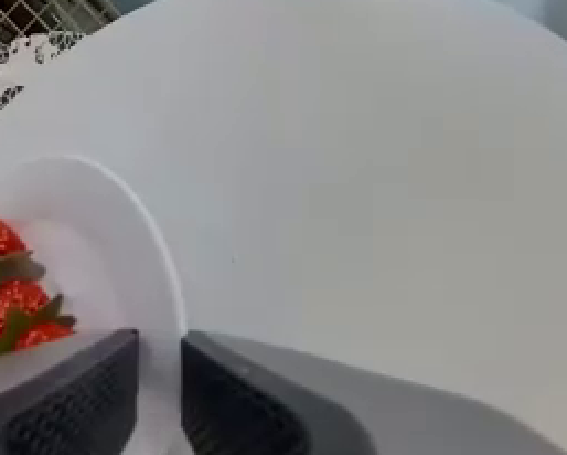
i need the depth for the spot at pixel (329, 87)
A. 0.14 meters B. 0.08 meters
Answer: A. 0.14 meters
i need the depth for the spot at pixel (237, 286)
A. 0.08 meters B. 0.13 meters C. 0.05 meters D. 0.21 meters
Answer: B. 0.13 meters
i need the depth for the spot at pixel (232, 73)
A. 0.05 meters B. 0.09 meters C. 0.16 meters
Answer: C. 0.16 meters
i need the depth for the spot at pixel (367, 76)
A. 0.14 meters B. 0.20 meters
Answer: A. 0.14 meters
i need the depth for the spot at pixel (274, 62)
A. 0.15 meters B. 0.64 meters C. 1.30 meters D. 0.31 meters
Answer: A. 0.15 meters
i need the depth for the spot at pixel (5, 166)
A. 0.06 meters B. 0.11 meters C. 0.04 meters D. 0.18 meters
Answer: D. 0.18 meters
Can you tell if the spot at pixel (340, 91) is more than 0.3 meters away from the camera?
A. Yes B. No
Answer: B. No
What's the spatial distance between the spot at pixel (5, 166) and the spot at pixel (329, 87)?
A. 0.15 meters B. 0.33 meters C. 0.22 meters D. 0.10 meters
Answer: C. 0.22 meters
